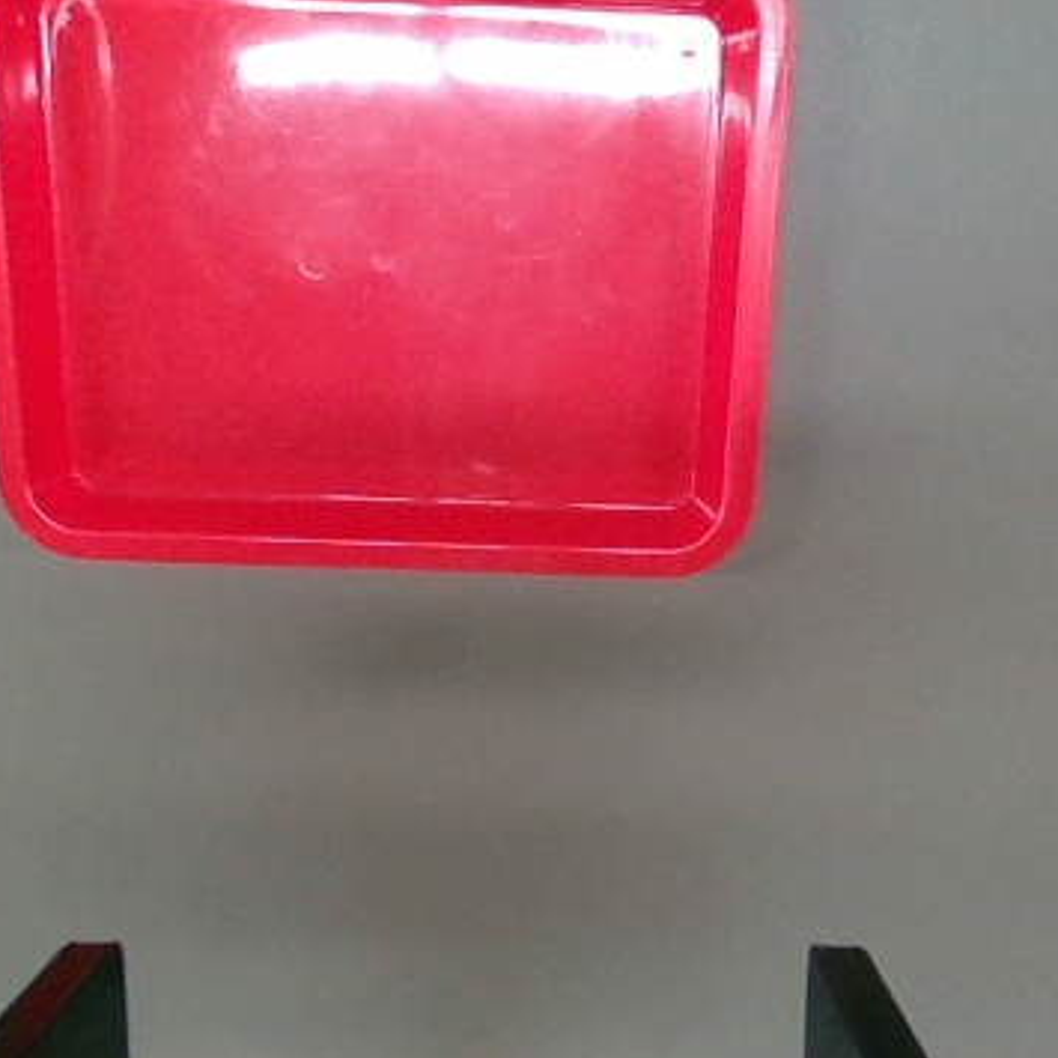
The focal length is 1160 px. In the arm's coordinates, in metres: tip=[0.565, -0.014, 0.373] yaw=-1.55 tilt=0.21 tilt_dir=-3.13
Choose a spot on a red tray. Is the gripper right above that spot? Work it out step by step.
Red tray: at (377, 222)
Spot straight below the gripper: (519, 423)
Offset right in the picture ≈ -0.060 m
Offset up in the picture ≈ 0.090 m
Picture right, in the arm's axes = (cos(yaw), sin(yaw)) = (cos(-1.55), sin(-1.55)) = (0.021, -1.000)
Picture up, in the arm's axes = (-sin(yaw), cos(yaw)) = (1.000, 0.021)
Move = offset right × picture right + offset up × picture up = -0.060 × (0.021, -1.000) + 0.090 × (1.000, 0.021) = (0.089, 0.062) m
Goal = tip + move = (0.565, -0.014) + (0.089, 0.062) = (0.654, 0.048) m
Length of the move = √(0.089² + 0.062²) = 0.108 m
Lined up (within 0.02 m)? 0.108 ≥ 0.02, so no
